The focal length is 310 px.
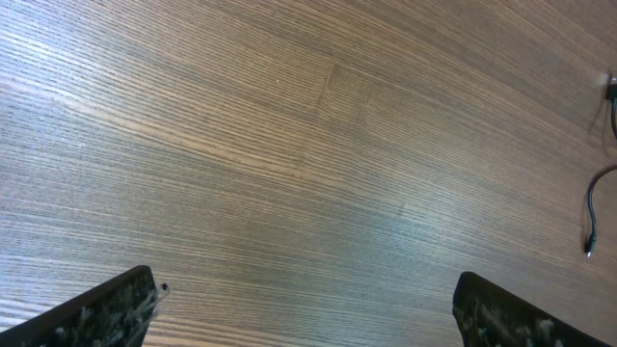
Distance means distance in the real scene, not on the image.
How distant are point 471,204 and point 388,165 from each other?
104 millimetres

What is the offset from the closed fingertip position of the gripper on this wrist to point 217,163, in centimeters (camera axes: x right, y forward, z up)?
(-6.5, 13.1, 4.2)

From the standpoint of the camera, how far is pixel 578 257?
1.200 ft

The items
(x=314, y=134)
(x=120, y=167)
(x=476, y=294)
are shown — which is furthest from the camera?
(x=314, y=134)

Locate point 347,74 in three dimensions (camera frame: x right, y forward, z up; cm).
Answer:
(3.1, 24.9, 7.9)

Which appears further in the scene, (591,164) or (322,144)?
(591,164)

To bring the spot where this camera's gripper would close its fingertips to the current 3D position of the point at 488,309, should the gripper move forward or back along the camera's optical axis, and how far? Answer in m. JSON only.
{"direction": "back", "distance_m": 0.017}

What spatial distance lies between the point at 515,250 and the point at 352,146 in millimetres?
225

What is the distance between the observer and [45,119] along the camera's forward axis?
19.1 cm

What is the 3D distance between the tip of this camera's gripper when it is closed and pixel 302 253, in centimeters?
16.2

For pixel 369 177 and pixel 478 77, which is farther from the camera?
pixel 478 77

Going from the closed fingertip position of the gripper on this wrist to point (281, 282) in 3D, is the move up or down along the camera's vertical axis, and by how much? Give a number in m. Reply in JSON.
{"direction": "down", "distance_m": 0.054}

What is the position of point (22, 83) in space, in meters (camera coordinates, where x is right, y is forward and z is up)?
(-0.172, 0.186, 0.055)

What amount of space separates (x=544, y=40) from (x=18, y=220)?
46.2 cm

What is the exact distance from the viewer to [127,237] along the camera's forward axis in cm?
21.3

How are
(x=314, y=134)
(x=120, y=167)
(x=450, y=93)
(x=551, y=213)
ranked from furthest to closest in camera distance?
1. (x=551, y=213)
2. (x=450, y=93)
3. (x=314, y=134)
4. (x=120, y=167)

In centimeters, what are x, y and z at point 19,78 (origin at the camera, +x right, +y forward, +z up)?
(-17.3, 18.5, 5.7)

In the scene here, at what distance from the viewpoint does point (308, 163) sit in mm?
248

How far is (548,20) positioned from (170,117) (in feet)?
1.197

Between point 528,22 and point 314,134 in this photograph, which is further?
point 528,22

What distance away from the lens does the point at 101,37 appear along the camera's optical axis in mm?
195

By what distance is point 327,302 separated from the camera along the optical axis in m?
0.267

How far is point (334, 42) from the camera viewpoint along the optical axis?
243mm

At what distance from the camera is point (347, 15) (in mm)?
243

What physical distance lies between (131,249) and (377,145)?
202 mm

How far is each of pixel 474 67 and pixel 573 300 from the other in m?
0.311

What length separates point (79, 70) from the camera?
0.194 meters
